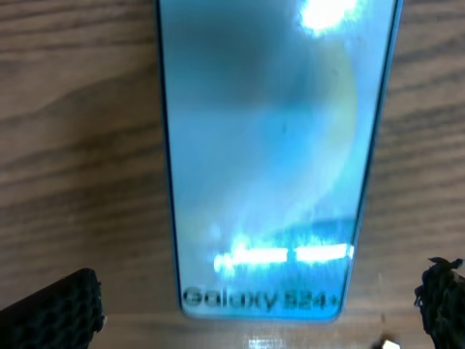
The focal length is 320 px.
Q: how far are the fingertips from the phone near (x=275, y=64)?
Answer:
Close to 7.0 cm.
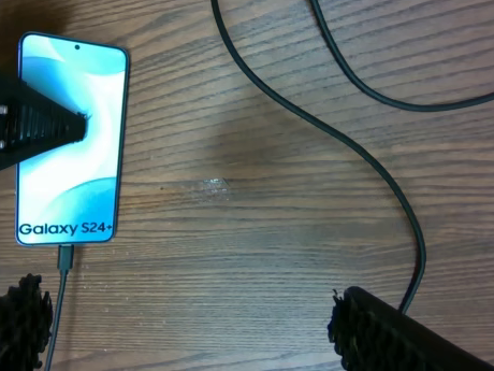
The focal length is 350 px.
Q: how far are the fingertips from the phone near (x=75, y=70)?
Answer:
Close to 22.3 cm.
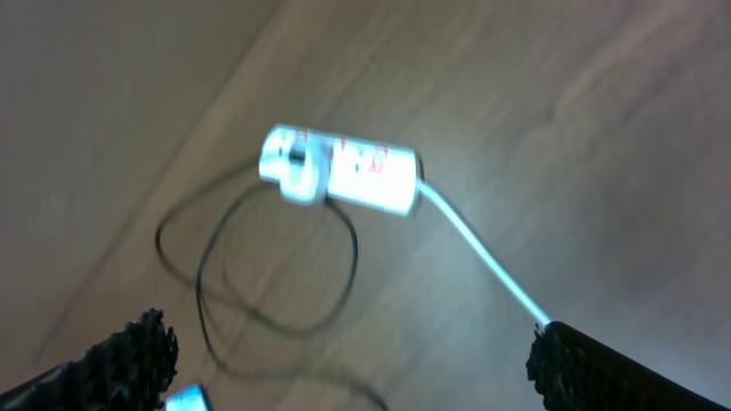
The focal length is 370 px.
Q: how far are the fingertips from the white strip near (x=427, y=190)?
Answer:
Close to 32.0 cm.
